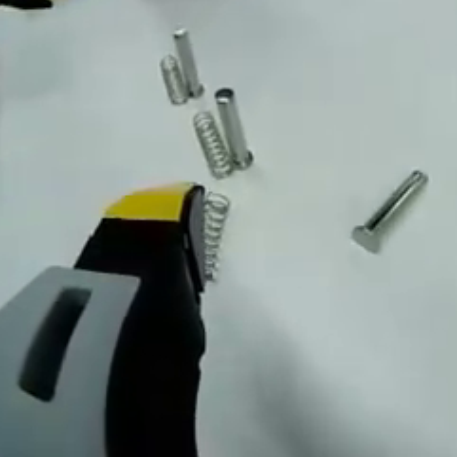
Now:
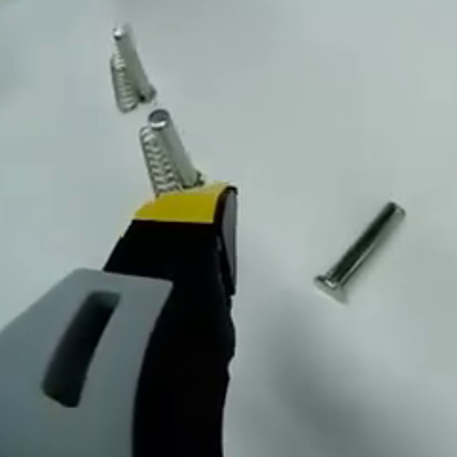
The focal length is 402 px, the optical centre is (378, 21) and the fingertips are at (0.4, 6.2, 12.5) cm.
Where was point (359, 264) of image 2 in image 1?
[390, 216]
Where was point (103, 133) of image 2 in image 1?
[151, 125]
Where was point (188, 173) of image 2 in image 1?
[241, 151]
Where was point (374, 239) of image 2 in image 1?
[402, 197]
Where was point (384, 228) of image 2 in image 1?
[411, 189]
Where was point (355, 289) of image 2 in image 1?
[387, 237]
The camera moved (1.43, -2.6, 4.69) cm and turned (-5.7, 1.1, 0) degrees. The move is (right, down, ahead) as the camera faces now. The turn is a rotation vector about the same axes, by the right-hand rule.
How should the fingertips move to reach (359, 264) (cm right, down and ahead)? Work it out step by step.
Match in image 1: (390, 216)
Lens distortion: too large to triangulate
Depth ≈ 16.4 cm
Right of the camera ≈ -0.9 cm
Down from the camera ≈ 11.4 cm
Offset = (right, down, depth) - fingertips = (-0.9, 11.4, 16.4) - (0.4, 6.2, 12.5) = (-1.3, 5.2, 3.9) cm
Between the fingers? no
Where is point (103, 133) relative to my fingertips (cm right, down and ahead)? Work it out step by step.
Match in image 1: (151, 125)
Lens distortion: too large to triangulate
Depth ≈ 21.7 cm
Right of the camera ≈ -18.6 cm
Down from the camera ≈ 7.6 cm
Offset = (right, down, depth) - fingertips = (-18.6, 7.6, 21.7) - (0.4, 6.2, 12.5) = (-19.0, 1.4, 9.2) cm
Between the fingers? no
